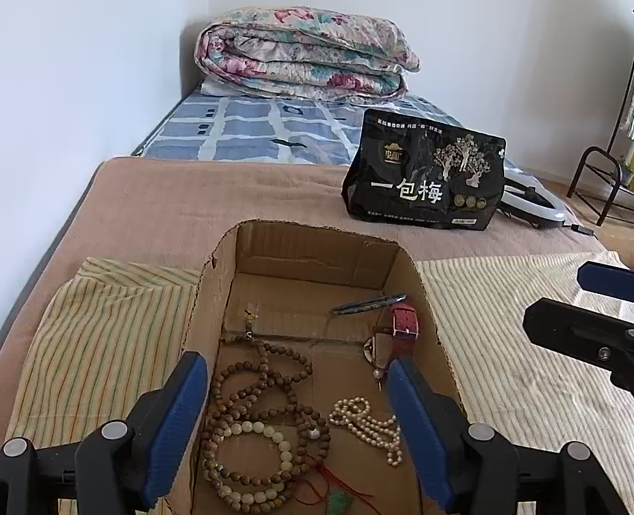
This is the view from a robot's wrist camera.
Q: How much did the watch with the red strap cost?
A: Can't tell from the photo.
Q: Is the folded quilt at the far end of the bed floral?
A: Yes, the folded quilt has a floral pattern.
Q: So which is further, the point at pixel (367, 305) or the striped cloth at pixel (492, 319)?
A: striped cloth
Q: which is deeper the red-strapped watch at pixel (404, 324) or the cardboard box at pixel (323, 257)
A: cardboard box
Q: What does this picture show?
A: An open cardboard box holding beads and a watch sits on a bed with striped cloth, a black package and a folded floral quilt behind it, with gripper fingers in the foreground.
